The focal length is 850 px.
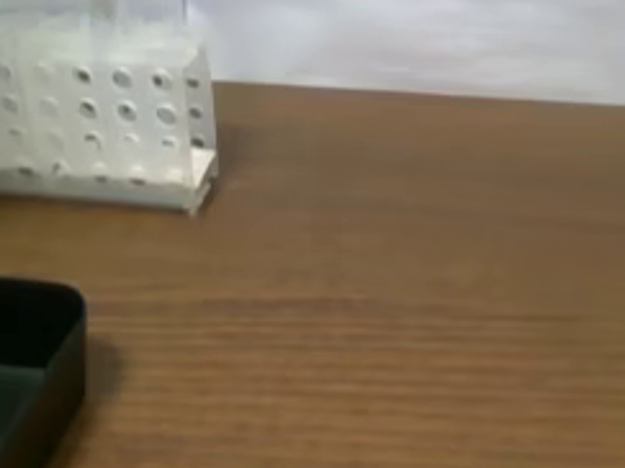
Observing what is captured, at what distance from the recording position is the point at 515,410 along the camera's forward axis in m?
0.346

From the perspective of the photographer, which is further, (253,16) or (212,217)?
(253,16)

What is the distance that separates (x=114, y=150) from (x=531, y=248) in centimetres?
23.4

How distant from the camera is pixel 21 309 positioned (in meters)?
0.355

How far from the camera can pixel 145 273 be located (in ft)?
1.431

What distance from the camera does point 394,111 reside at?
0.601 meters

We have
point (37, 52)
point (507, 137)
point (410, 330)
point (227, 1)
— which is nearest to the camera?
point (410, 330)

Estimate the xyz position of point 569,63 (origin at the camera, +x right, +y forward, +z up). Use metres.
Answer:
(0.187, 0.601, 0.124)

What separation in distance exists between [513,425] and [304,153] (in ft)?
0.862

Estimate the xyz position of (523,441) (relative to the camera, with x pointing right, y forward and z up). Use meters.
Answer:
(0.085, 0.330, -0.083)

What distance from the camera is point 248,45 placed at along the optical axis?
634mm

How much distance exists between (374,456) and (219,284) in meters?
0.138

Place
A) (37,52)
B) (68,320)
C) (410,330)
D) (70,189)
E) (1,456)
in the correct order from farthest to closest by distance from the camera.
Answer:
(70,189)
(37,52)
(410,330)
(68,320)
(1,456)

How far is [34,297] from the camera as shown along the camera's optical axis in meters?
0.351

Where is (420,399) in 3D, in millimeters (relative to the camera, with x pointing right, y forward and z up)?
(46, 352, -70)

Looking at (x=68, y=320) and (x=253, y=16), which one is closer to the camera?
(x=68, y=320)

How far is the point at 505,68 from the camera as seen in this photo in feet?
2.008

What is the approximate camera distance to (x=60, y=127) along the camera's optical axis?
0.471 meters

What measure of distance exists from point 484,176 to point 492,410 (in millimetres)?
206

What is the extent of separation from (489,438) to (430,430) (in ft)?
0.078

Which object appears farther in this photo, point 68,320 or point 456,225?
point 456,225

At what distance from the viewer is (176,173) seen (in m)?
0.477

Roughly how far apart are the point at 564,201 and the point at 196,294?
0.733ft
